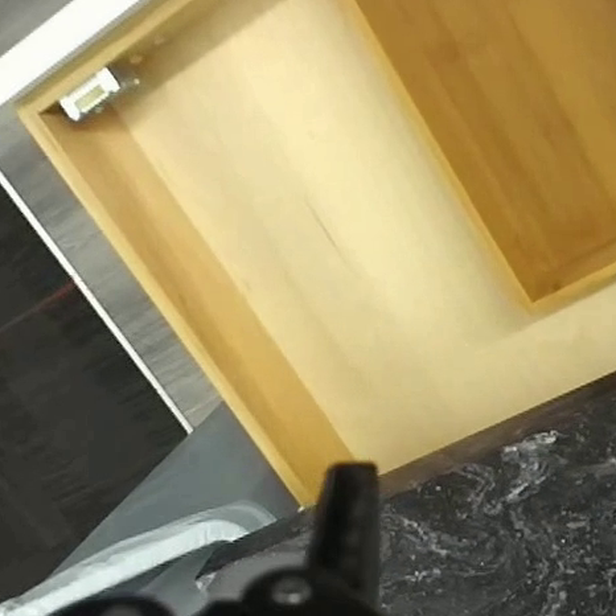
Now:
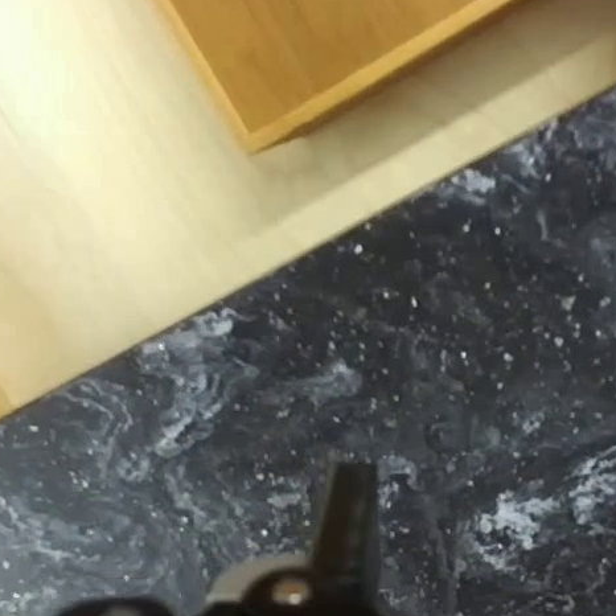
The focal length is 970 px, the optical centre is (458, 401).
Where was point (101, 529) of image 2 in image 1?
[470, 538]
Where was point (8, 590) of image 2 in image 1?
[412, 570]
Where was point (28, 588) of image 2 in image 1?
[424, 569]
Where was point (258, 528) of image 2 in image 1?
[560, 538]
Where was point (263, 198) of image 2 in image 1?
[513, 315]
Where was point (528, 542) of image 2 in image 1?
out of view
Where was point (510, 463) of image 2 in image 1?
out of view
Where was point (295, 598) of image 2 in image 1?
on the gripper
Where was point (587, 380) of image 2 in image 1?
out of view
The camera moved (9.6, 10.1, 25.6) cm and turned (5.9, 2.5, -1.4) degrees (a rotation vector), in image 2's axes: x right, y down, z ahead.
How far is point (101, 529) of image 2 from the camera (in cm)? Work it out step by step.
Match in image 1: (470, 538)
Lens distortion: small
Corrected for the turn = (470, 538) rotated by (-5.9, -2.5, 1.4) degrees = (423, 642)
Shift in x = 423 - 101 = 322 px
Pixels from centre = 423 - 458 = -35 px
Depth = (focal length · move right - pixels from centre · move ahead) / shift = (970 · 9.6 - (-35) · 25.6) / 322 = (9312 - (-896)) / 322 = 10208 / 322 = 31.7 cm
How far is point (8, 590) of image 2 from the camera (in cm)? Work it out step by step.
Match in image 1: (412, 570)
Lens distortion: small
Corrected for the turn = (412, 570) rotated by (-5.9, -2.5, 1.4) degrees = (362, 674)
Shift in x = 362 - 8 = 354 px
Pixels from centre = 362 - 458 = -96 px
Depth = (focal length · move right - pixels from centre · move ahead) / shift = (970 · 9.6 - (-96) · 25.6) / 354 = (9312 - (-2457.6)) / 354 = 11769.6 / 354 = 33.2 cm
